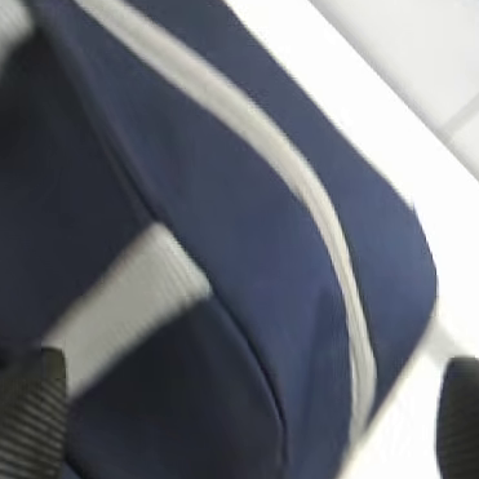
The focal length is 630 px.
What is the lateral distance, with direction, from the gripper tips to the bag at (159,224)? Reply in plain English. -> With respect to the gripper tips, the lateral displacement of the bag at (159,224) is 2.5 centimetres to the left.
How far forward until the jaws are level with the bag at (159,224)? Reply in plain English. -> Ignoring sideways offset, the bag at (159,224) is ahead of the fingertips along the gripper's axis by 5.4 centimetres.
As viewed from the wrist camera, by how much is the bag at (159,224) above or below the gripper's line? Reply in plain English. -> In the wrist view, the vertical jog that puts the tool tip in line with the bag at (159,224) is 2.1 centimetres up.
